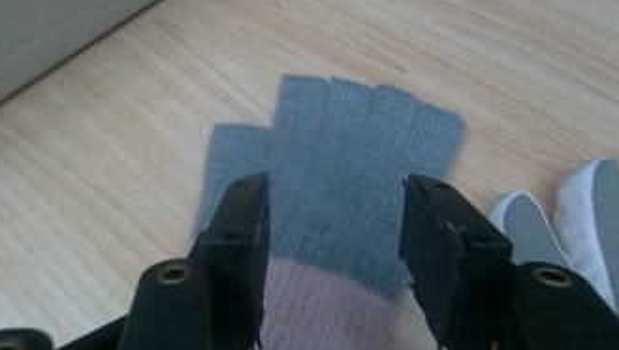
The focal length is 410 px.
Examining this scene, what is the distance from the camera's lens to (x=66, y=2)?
21.0 centimetres

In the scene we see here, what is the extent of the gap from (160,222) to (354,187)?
87 mm

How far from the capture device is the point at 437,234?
84mm

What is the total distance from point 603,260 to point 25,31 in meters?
0.272

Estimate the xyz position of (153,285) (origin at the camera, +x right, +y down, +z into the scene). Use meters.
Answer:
(-0.025, 0.018, 0.065)

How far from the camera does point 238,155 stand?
0.189 m

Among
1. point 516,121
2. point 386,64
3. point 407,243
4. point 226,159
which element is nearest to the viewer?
point 407,243

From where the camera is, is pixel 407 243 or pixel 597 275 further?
pixel 597 275

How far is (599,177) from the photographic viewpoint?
0.539ft

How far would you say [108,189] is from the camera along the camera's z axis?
7.40 inches

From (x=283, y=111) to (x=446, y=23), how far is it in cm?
12.1

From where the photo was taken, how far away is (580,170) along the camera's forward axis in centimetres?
16.8

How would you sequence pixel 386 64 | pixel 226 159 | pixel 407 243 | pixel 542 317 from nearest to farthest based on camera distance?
pixel 542 317 < pixel 407 243 < pixel 226 159 < pixel 386 64

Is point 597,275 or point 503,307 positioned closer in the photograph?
point 503,307

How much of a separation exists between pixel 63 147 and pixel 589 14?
31.0cm

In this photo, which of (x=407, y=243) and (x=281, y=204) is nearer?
(x=407, y=243)

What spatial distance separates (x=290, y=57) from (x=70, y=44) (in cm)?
12.3

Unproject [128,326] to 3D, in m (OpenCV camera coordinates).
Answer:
(-0.025, 0.021, 0.056)

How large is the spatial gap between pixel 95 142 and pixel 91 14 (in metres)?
0.077

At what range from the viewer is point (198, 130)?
0.677 ft

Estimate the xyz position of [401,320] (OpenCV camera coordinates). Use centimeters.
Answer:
(3.6, 5.7, 15.8)

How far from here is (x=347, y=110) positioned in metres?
0.203

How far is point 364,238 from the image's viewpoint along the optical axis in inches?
6.46
